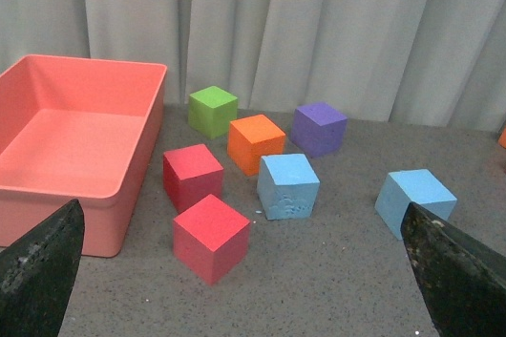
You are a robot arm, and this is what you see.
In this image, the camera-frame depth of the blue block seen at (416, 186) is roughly 46 cm.
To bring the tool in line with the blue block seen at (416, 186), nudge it right.
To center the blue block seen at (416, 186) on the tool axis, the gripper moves 25 cm to the right and 21 cm down.
